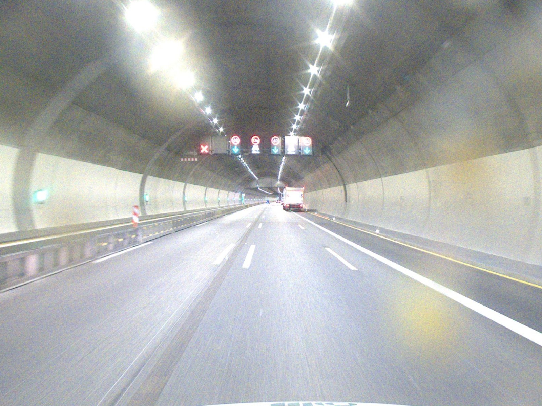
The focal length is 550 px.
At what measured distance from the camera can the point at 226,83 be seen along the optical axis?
105 ft

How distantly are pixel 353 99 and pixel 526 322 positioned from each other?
2150 centimetres

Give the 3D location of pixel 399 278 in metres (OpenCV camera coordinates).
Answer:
(2.71, 1.52, 11.47)

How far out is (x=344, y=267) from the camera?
13075 millimetres

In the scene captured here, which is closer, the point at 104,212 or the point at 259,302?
the point at 259,302

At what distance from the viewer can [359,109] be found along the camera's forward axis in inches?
1122

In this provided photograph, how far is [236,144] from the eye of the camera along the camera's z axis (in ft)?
154

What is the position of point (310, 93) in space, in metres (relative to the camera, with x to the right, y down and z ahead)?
(2.31, -6.08, 31.88)

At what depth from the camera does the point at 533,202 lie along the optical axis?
48.8 ft

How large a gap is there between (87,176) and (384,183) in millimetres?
17392

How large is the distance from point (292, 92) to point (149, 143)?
1052cm

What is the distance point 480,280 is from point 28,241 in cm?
1341

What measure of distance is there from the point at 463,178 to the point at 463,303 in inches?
491

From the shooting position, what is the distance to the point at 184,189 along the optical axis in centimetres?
6116

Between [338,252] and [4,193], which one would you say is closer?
[338,252]

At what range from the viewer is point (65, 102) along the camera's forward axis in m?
21.7

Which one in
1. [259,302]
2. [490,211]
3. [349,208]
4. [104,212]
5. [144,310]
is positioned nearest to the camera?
[144,310]

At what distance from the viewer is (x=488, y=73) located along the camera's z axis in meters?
14.7

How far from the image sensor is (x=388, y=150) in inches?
1175

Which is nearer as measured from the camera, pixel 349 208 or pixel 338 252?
pixel 338 252

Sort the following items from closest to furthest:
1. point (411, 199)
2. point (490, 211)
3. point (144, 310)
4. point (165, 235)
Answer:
point (144, 310)
point (490, 211)
point (165, 235)
point (411, 199)

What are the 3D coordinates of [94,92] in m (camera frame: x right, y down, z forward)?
(-7.44, -4.43, 23.24)

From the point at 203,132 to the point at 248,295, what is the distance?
127ft
